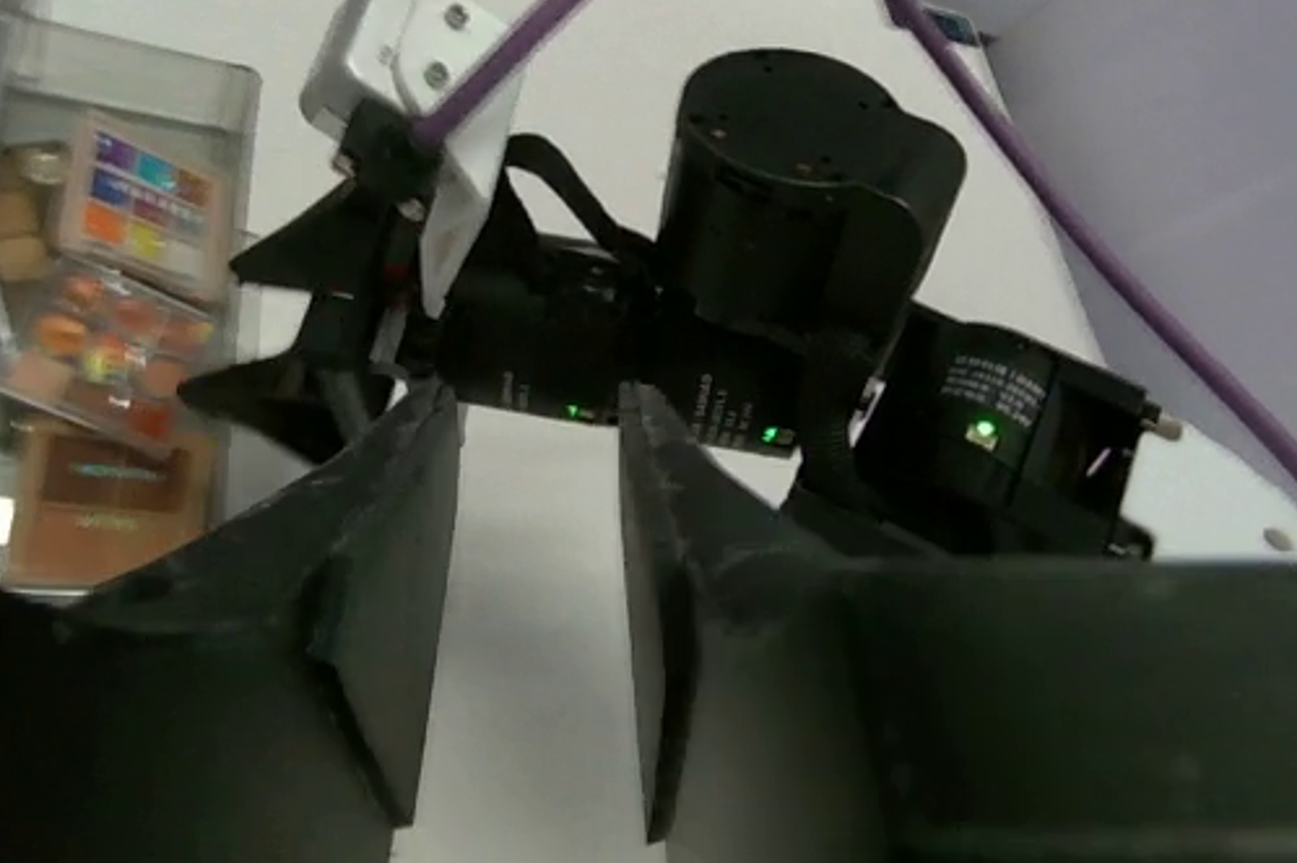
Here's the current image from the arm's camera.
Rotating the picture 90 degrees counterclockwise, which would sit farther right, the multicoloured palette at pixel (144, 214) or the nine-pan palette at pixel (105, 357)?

the nine-pan palette

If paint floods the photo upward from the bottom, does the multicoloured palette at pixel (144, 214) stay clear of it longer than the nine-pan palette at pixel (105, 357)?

yes

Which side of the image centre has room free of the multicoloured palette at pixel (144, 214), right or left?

right

